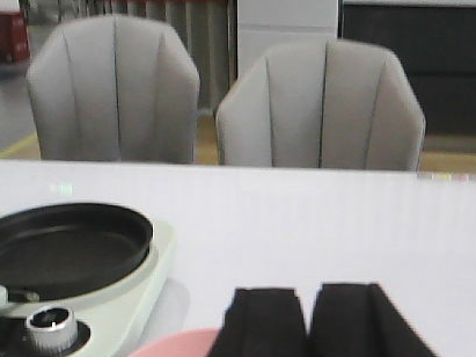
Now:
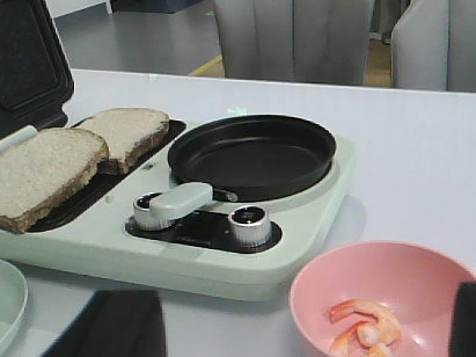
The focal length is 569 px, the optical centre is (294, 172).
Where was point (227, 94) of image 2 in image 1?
[38, 179]
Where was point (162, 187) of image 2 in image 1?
out of view
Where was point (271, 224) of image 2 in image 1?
[77, 324]
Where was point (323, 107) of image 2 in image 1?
[148, 187]
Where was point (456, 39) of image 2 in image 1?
[277, 119]
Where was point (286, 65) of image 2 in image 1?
[111, 143]
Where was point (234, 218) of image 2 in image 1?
[32, 322]
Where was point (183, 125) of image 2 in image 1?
out of view
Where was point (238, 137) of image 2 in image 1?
[44, 227]
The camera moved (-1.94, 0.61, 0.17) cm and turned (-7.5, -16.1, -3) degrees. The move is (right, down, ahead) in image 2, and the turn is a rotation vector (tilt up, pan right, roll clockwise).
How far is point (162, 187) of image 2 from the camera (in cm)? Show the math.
Same point in image 1: out of view, so can't triangulate
Depth ≈ 53.2 cm
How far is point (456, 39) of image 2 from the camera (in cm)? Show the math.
Same point in image 1: (277, 119)
Lens distortion: small
Without the rotation = (277, 119) rotated by (7.5, 16.1, 3) degrees = (447, 42)
Shift in x = 447 - 456 = -9 px, too small to triangulate
Depth ≈ 131.3 cm
